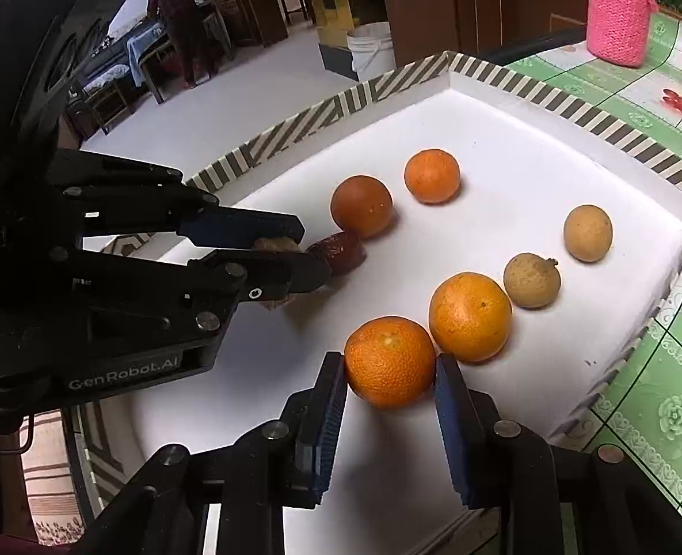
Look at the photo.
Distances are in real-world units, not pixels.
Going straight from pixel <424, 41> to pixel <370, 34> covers 17.3 inches.
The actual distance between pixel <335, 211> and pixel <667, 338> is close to 7.1 inches.
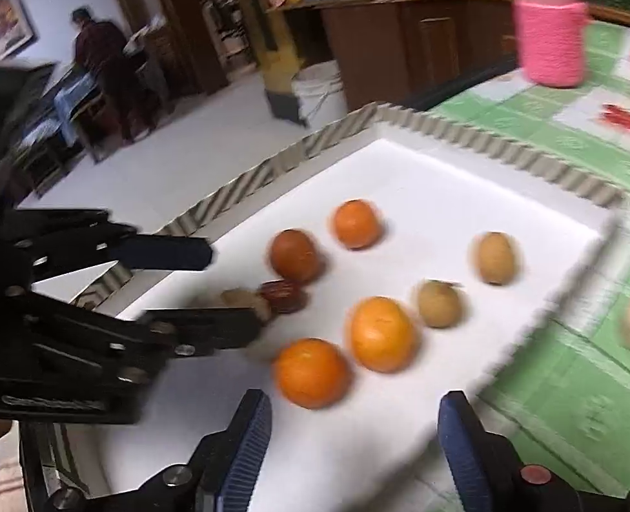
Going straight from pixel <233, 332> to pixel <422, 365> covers 3.5 inches.
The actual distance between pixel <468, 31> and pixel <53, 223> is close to 57.8 inches.
